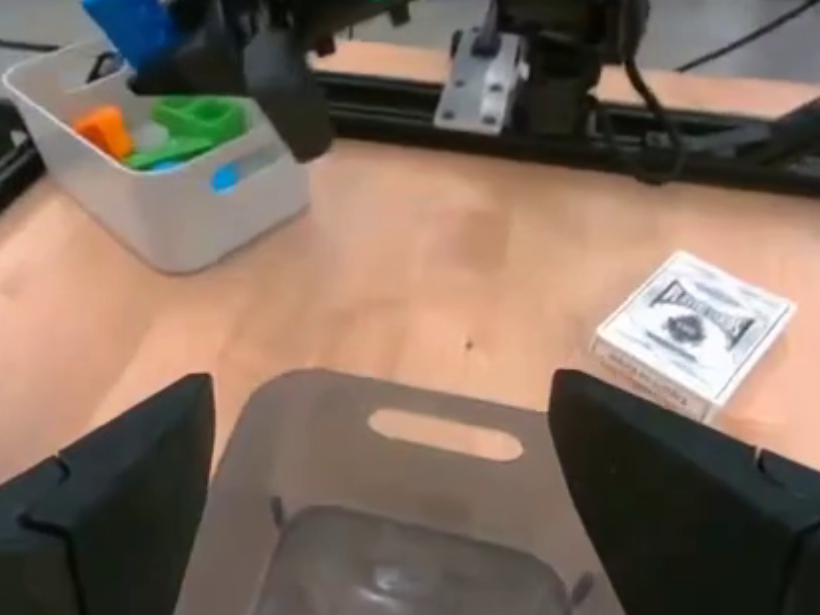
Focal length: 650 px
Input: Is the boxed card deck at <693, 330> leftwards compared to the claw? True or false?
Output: false
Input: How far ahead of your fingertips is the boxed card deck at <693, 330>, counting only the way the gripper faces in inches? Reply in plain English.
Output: 8.1 in in the pointing direction.
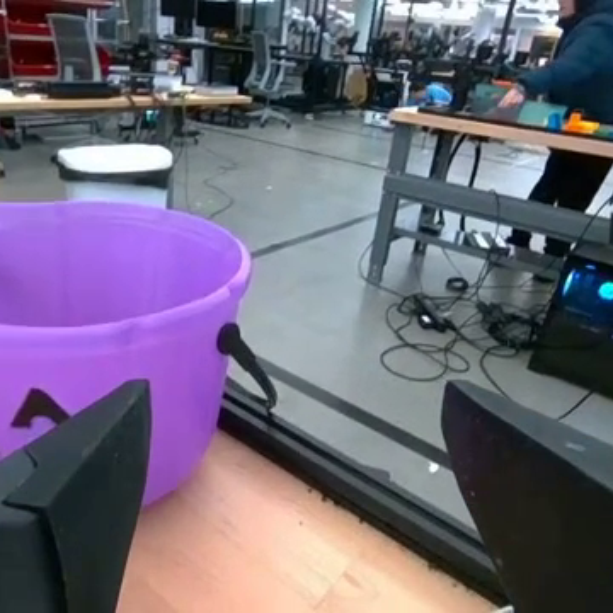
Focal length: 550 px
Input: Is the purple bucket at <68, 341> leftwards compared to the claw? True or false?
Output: true
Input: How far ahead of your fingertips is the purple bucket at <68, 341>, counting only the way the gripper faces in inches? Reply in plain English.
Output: 3.9 in in the pointing direction.
